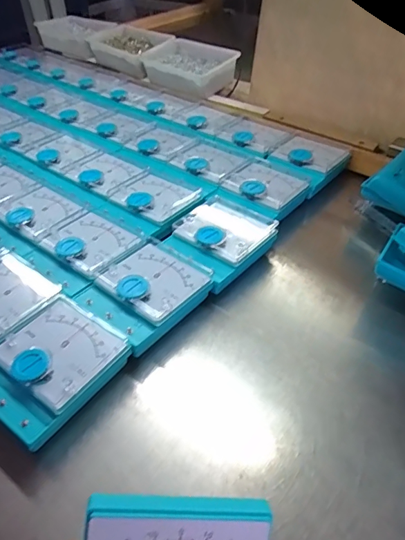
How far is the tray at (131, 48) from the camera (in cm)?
93.6
